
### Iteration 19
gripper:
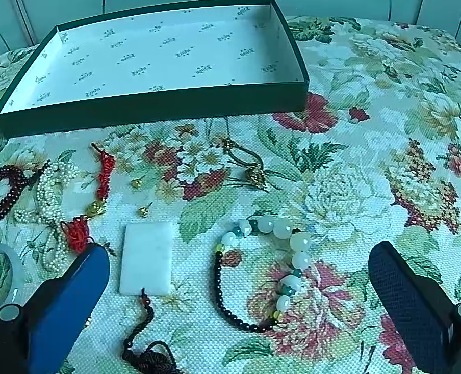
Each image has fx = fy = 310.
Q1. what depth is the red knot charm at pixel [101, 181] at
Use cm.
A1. 24.3

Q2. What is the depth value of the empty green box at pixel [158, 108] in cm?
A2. 27.5

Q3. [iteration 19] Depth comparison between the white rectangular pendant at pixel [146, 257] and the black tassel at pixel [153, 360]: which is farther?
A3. white rectangular pendant


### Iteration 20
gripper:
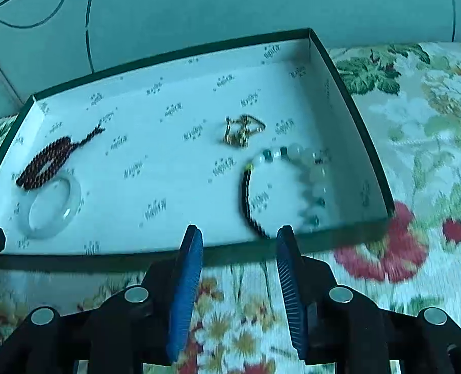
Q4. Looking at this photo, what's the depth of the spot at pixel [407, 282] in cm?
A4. 16.0

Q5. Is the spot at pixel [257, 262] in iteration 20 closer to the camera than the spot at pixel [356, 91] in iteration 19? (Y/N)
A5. Y.

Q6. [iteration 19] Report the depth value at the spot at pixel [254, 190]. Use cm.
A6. 24.1

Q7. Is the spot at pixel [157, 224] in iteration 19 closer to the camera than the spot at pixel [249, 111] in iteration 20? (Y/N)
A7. Y.

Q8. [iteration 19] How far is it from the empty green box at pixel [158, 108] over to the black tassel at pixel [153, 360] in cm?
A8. 20.9

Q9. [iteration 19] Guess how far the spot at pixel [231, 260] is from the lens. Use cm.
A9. 20.8

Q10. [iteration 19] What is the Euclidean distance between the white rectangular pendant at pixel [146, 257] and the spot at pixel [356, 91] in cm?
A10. 26.2

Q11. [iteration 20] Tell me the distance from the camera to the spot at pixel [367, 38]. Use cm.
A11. 33.6

